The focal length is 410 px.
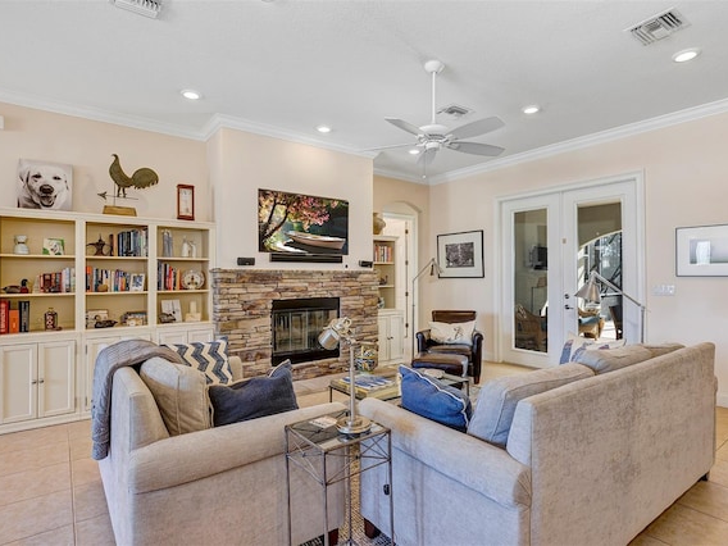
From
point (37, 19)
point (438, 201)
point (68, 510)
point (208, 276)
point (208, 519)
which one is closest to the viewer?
point (208, 519)

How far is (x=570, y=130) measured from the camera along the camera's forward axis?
474 centimetres

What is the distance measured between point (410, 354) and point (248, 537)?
5031 mm

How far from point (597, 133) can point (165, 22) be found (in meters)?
4.60

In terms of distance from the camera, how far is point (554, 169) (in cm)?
537

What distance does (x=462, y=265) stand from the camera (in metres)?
6.55

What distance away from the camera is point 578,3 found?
2.56m

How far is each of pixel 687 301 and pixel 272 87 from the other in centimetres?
467

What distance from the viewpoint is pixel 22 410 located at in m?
3.62

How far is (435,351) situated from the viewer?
4.88 metres

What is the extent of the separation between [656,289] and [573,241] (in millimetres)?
1123

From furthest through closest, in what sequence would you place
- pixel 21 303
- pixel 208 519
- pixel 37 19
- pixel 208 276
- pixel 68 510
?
pixel 208 276, pixel 21 303, pixel 37 19, pixel 68 510, pixel 208 519

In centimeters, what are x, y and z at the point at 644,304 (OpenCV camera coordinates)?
(313, 35, 451)

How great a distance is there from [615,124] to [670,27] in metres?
1.96

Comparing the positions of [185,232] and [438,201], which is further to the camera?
[438,201]

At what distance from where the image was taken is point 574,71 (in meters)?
3.40

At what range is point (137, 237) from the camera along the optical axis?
4.38 metres

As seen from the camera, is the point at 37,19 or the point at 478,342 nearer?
the point at 37,19

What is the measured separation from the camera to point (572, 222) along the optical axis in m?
5.25

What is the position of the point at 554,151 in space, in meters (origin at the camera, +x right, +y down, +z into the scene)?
(2.51, -1.59, 5.34)

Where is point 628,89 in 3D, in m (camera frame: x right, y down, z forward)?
(2.43, -1.69, 3.71)

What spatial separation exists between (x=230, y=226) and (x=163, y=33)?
1.99 m

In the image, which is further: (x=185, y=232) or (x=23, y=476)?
(x=185, y=232)
